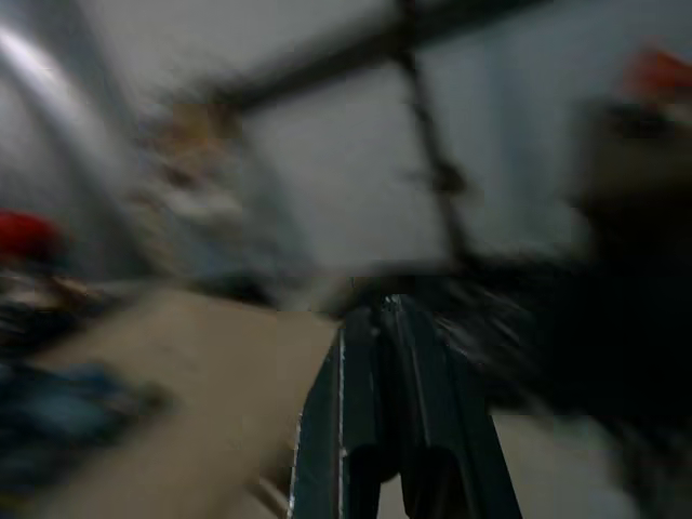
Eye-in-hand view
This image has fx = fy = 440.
Which one's further back, the spot at pixel column 686, row 127 or the spot at pixel column 457, row 429?
=> the spot at pixel column 686, row 127
Let me check the distance from the spot at pixel column 457, row 429 to the spot at pixel column 686, row 127. [mm]
=> about 1092 mm
Camera distance of the spot at pixel column 447, row 416? [mm]
=> about 70 mm
How far back from the lens is the spot at pixel column 482, row 464? [mm]
=> about 65 mm
distance from the spot at pixel column 446, row 351 to the spot at pixel column 447, row 416? [mm]
=> about 14 mm
How far does the spot at pixel column 446, row 351 lie from the point of view of this shot? [mm]
=> about 82 mm
